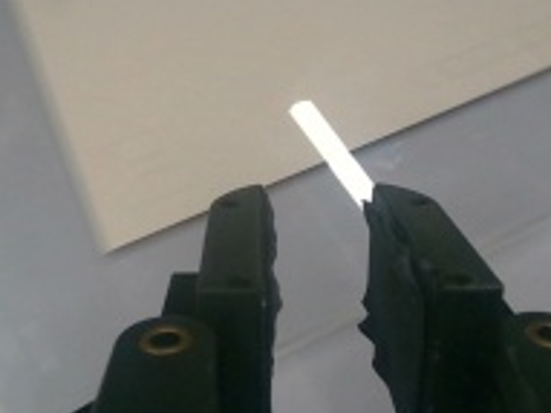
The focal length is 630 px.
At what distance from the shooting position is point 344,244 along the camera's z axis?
0.590 ft

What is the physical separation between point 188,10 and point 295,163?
83mm

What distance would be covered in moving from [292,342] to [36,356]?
6.7 centimetres

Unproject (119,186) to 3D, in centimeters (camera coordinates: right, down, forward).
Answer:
(-4.8, -0.6, 19.3)

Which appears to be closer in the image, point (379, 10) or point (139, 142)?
point (139, 142)

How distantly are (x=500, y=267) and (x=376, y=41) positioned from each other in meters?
0.09

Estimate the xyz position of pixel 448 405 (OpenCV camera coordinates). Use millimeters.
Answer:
(21, 24, 77)

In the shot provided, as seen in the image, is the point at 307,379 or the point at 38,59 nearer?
the point at 307,379

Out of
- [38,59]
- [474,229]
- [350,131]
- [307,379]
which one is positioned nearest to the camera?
[307,379]

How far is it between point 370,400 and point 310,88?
0.343 feet

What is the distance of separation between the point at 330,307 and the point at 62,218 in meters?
0.08

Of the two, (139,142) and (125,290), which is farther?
(139,142)

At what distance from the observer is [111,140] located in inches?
7.97

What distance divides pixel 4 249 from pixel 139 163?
0.05 m

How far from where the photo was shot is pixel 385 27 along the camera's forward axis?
0.744ft

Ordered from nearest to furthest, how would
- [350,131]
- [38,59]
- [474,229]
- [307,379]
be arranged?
1. [307,379]
2. [474,229]
3. [350,131]
4. [38,59]

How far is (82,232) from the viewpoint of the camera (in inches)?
7.24

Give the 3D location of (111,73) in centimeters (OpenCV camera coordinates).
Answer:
(-5.8, -4.7, 21.9)

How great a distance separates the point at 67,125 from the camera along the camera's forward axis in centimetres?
20.6

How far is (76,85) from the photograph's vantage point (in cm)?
21.6

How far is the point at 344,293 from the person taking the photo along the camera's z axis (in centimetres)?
17.1

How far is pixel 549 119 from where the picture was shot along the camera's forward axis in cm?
20.2

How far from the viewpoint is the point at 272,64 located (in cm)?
21.8
